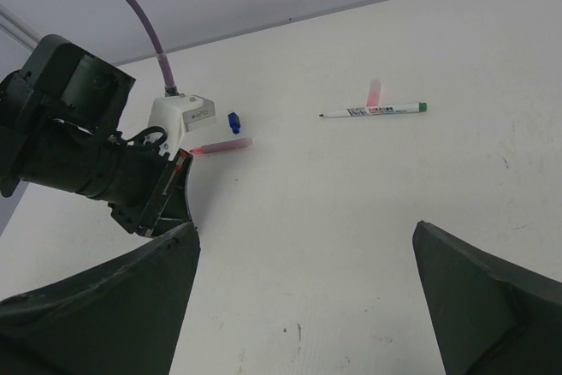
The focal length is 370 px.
[request] Give the straight-line distance between the stubby blue cap located at (234, 122) and the tool tip. Roughly is fine.
[reply] 408 mm
[request] Need depth of the slim pink pen located at (222, 146) from the camera. Roughly is fine.
[reply] 523 mm
[request] What advance is still needed to bring the fingertips level with the small blurry pink cap located at (372, 92)? Roughly is fine.
[reply] 310 mm
[request] Sideways, where's the slim pink pen located at (222, 146) compared to the fingertips? Roughly is fine.
[reply] 123 mm to the left
[request] Where is the small blurry pink cap located at (372, 92) left-right relative to the gripper fingers, and how far? Roughly is fine.
[reply] 80 mm to the right
